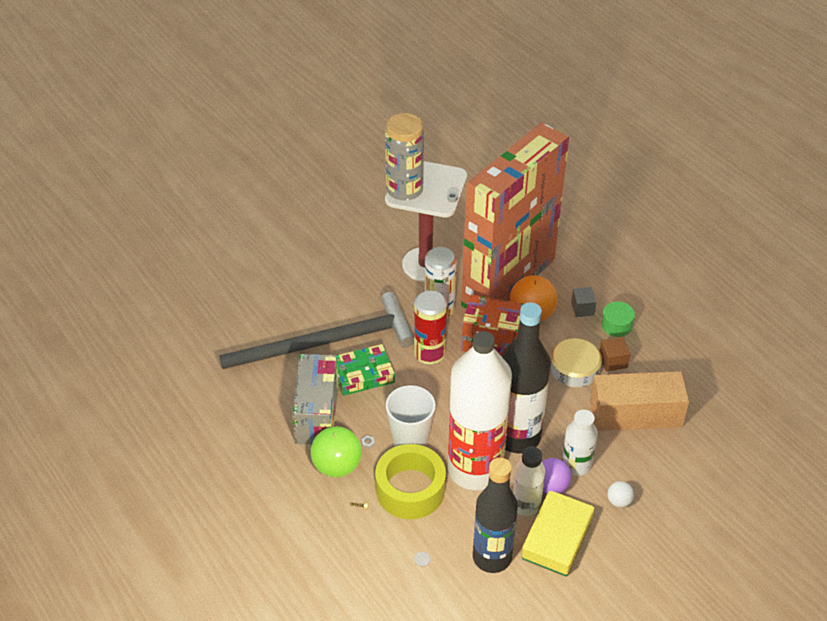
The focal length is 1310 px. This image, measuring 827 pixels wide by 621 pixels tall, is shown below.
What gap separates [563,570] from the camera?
1939mm

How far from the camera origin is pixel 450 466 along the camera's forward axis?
205.3 cm

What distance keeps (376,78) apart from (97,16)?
2.150 feet

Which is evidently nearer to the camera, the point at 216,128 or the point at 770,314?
the point at 770,314

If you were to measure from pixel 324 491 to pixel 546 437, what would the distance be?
370 mm

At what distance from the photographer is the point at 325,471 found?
203.2 cm

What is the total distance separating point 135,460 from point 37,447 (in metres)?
0.162

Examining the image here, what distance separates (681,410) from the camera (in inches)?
82.70

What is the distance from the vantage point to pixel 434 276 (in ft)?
7.246

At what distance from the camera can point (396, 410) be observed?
2.087 m

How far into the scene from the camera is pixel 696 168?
8.386ft

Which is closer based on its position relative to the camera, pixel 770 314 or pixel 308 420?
pixel 308 420

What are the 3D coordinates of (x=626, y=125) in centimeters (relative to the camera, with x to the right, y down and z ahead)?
(42.9, -37.2, 264.1)

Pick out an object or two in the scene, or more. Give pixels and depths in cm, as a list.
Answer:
- hammer (329, 335): 223.4 cm
- box (639, 401): 208.3 cm

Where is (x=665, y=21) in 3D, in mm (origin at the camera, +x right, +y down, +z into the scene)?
(553, -634, 2878)

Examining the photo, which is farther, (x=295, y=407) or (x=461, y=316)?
(x=461, y=316)

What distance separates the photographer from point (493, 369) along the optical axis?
1.869 meters

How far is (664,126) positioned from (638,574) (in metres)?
1.041
